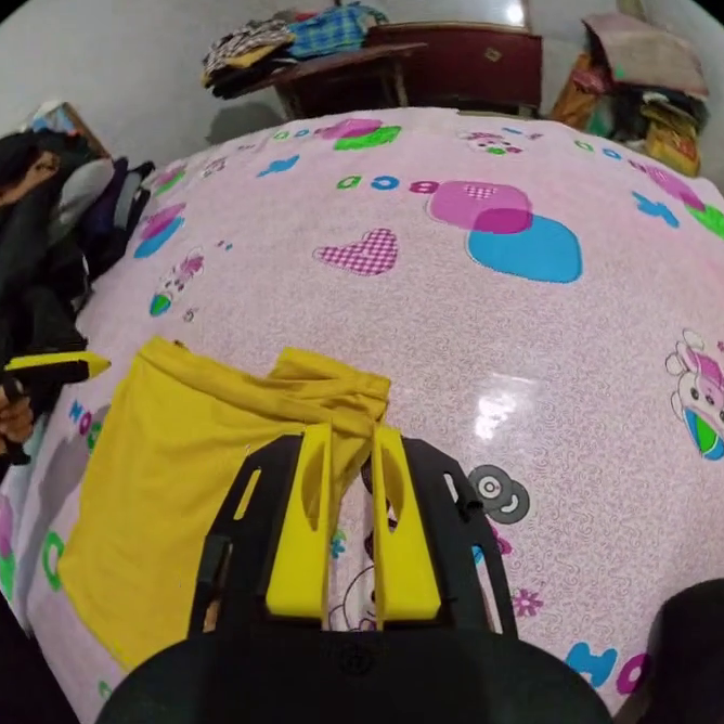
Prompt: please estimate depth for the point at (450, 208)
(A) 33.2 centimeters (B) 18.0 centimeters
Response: A

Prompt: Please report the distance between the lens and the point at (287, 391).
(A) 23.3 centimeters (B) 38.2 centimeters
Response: A

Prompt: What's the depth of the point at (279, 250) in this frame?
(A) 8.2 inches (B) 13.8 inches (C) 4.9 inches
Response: B

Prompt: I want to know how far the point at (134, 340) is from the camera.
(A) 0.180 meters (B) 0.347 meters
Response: B

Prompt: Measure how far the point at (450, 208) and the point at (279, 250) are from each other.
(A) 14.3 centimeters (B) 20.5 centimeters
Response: B

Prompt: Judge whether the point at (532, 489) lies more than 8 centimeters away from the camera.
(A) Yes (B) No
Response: A

